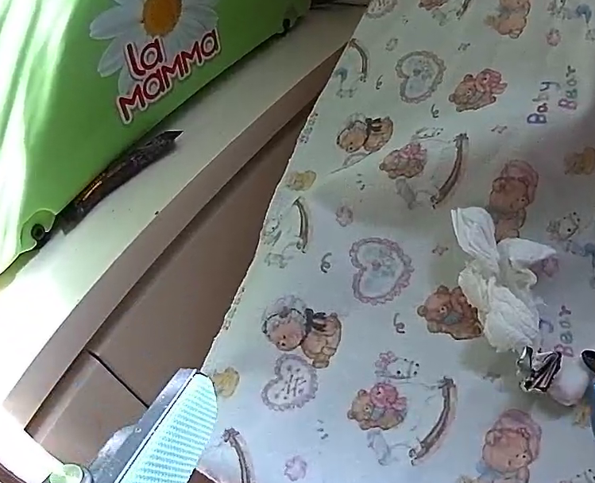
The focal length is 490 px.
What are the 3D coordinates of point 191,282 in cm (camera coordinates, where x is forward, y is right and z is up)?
(33.5, -7.4, -2.8)

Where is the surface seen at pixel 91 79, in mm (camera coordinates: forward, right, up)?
(270, -130, 96)

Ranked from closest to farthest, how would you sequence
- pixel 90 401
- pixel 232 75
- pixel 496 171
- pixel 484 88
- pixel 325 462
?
pixel 325 462
pixel 496 171
pixel 484 88
pixel 90 401
pixel 232 75

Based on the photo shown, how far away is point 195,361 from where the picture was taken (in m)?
0.357

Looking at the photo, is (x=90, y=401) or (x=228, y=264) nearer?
(x=90, y=401)

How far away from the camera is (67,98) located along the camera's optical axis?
260 mm

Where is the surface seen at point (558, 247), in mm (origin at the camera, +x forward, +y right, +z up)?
(220, 130, -3)

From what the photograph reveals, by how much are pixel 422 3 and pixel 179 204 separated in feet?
0.666

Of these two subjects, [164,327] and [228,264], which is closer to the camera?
[164,327]

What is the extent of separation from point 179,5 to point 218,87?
91mm

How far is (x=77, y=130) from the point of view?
0.277 m

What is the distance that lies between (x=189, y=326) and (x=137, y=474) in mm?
265

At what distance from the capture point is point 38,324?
9.75 inches

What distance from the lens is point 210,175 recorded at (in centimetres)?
31.7

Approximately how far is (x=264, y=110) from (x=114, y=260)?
0.500ft

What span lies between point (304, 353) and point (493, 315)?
89 millimetres

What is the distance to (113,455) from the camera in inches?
3.28

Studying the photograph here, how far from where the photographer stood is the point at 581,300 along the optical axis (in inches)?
8.19

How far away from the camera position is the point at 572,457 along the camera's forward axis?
162 millimetres

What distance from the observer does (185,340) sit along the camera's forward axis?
34.4 centimetres

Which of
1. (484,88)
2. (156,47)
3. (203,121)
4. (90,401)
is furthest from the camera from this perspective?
(203,121)

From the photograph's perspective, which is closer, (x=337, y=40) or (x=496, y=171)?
(x=496, y=171)

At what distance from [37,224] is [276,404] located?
0.189m
